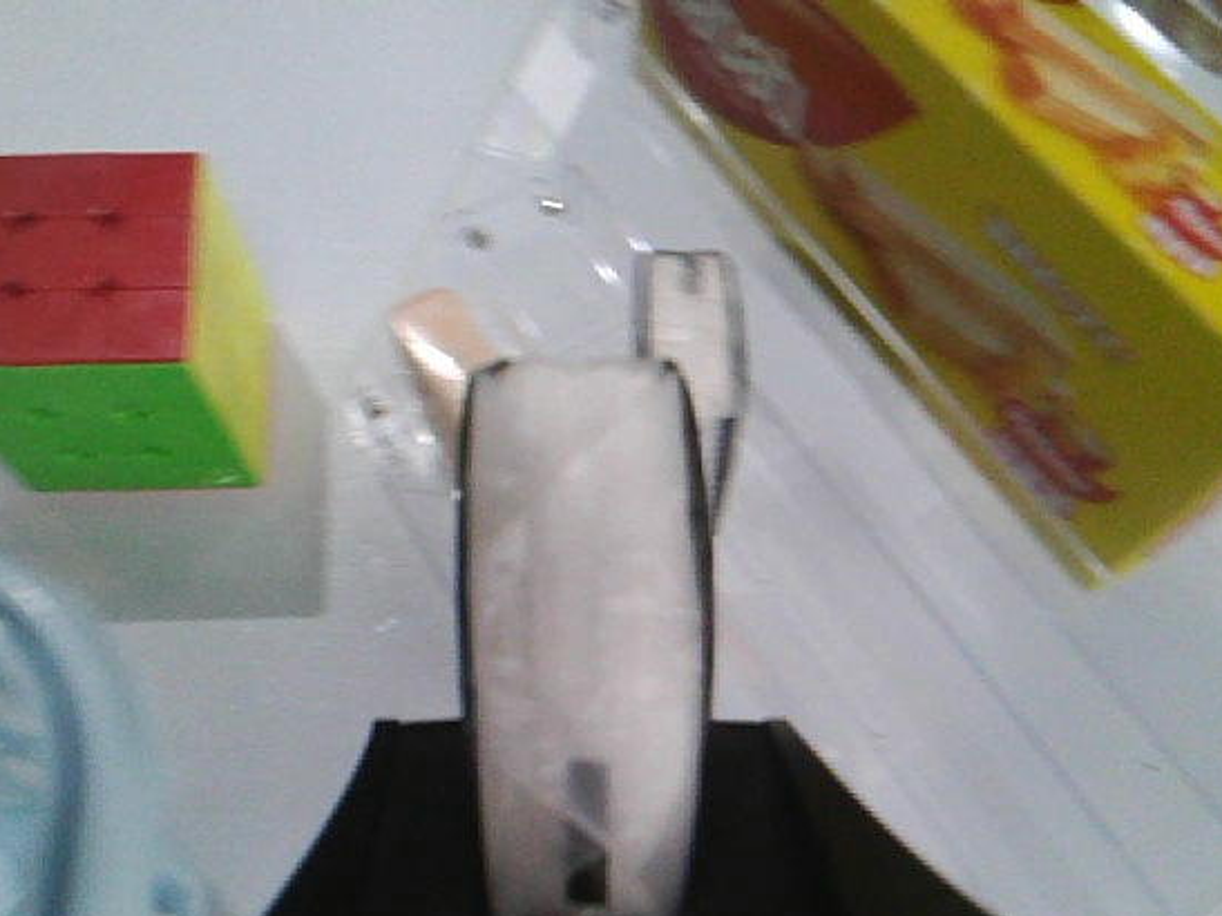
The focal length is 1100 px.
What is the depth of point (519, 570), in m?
0.089
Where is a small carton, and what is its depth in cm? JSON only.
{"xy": [1057, 240], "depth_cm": 21.3}
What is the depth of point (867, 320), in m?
0.285
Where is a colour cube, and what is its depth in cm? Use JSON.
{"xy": [94, 334], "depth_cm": 35.3}
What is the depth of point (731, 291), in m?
0.298
